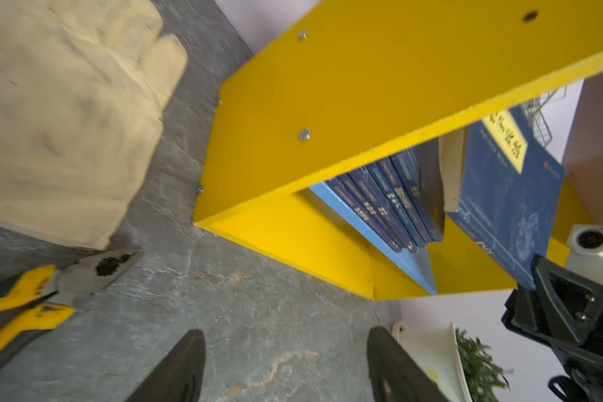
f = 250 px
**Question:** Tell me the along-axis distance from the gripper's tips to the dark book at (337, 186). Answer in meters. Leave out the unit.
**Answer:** 0.112

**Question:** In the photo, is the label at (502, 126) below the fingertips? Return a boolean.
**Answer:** False

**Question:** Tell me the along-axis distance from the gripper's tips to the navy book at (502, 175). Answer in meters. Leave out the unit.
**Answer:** 0.141

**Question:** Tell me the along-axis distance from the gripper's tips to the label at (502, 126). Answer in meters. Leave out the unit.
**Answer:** 0.161

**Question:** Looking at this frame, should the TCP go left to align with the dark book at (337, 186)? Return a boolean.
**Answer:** False

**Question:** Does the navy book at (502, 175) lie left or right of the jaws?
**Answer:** right

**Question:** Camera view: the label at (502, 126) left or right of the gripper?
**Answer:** right

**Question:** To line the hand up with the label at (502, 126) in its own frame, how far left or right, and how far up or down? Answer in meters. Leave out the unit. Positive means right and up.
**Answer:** (0.198, 0.045)

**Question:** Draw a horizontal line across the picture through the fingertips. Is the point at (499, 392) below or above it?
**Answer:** Below

